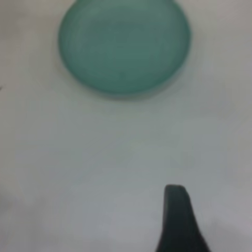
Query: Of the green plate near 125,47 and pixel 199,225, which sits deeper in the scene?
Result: The green plate near 125,47
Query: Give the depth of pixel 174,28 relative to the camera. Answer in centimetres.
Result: Roughly 50.2 centimetres
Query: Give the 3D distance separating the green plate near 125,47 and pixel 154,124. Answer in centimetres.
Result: Roughly 13.3 centimetres
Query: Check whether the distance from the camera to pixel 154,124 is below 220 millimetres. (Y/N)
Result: N
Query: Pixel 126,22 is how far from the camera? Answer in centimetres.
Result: Roughly 51.2 centimetres
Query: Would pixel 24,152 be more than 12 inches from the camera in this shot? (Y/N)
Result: Y
